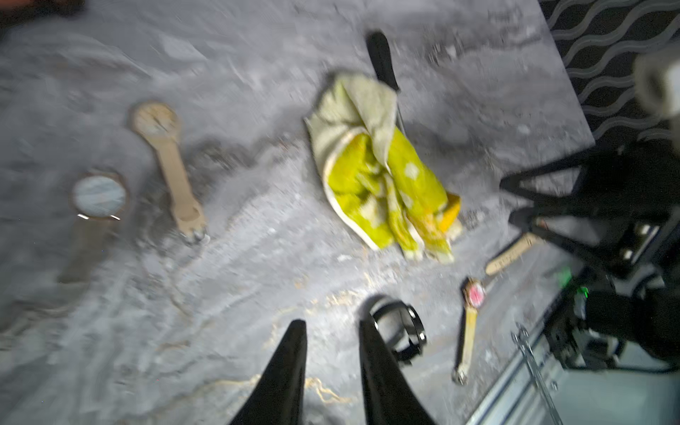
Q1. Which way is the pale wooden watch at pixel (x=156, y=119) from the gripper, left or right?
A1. left

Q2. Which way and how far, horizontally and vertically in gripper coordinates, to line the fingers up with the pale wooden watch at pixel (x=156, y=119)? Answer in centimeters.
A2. left: 15.9 and up: 5.3

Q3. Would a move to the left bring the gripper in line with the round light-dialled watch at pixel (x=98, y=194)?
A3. Yes.

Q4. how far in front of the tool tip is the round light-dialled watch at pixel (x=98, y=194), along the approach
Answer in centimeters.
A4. 10.6

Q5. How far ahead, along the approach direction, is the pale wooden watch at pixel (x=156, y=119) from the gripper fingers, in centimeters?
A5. 15.6

